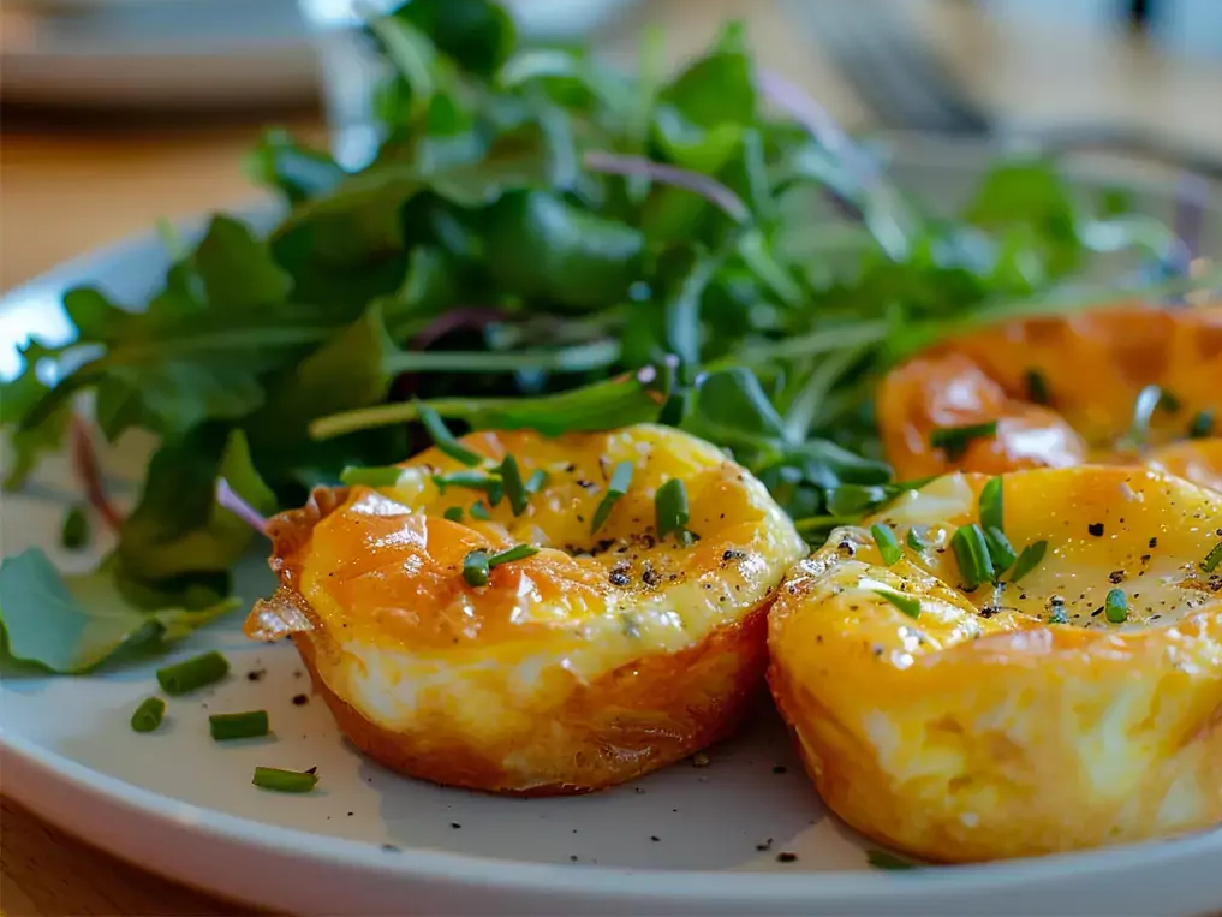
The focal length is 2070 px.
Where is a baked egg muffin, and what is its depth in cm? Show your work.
Position in the image: (532, 603)
Edges: (246, 629), (805, 551)
Span in the image = √((805 − 246)² + (629 − 551)²) = 564 px
Physical span ≈ 7.0 cm
Depth = focal length × physical span ÷ span in the image = 2070 × 7.0 ÷ 564 = 25.7 cm
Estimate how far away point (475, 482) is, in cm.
28.1
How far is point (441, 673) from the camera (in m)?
0.247
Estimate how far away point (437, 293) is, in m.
0.358
